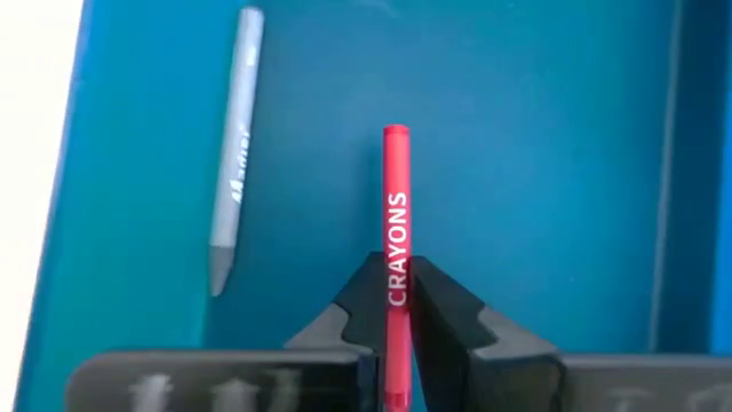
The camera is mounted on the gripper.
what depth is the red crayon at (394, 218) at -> 10.1cm.
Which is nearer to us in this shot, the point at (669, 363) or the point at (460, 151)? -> The point at (669, 363).
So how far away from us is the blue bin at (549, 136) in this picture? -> 13.8cm.
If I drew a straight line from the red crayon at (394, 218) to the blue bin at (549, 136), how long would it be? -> 7.6cm.
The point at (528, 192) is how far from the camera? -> 13.6cm.
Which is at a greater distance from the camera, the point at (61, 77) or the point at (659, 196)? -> The point at (659, 196).
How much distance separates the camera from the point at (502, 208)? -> 13.4cm.
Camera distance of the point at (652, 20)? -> 14.4cm.
